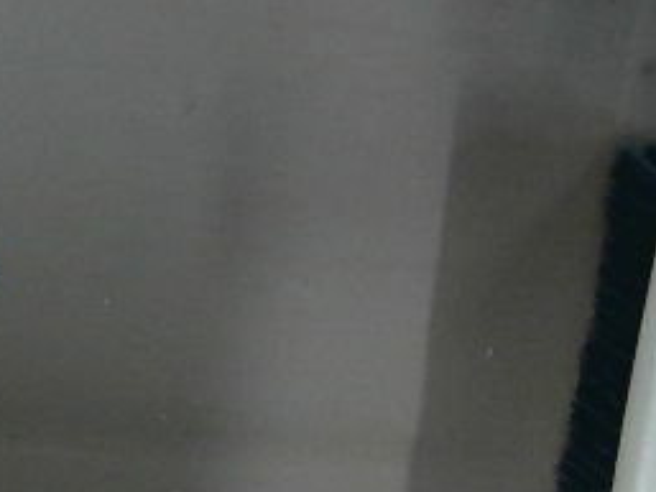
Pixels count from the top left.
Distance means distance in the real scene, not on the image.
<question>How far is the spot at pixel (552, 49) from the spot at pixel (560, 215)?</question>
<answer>About 5.8 cm</answer>
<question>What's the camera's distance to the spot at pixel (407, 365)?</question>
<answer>About 42.4 cm</answer>
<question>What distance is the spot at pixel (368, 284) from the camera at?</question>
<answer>About 41.5 cm</answer>
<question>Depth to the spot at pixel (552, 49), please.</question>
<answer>About 40.9 cm</answer>
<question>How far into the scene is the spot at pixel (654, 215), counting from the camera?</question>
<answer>About 42.8 cm</answer>
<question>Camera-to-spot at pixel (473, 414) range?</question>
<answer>About 43.4 cm</answer>
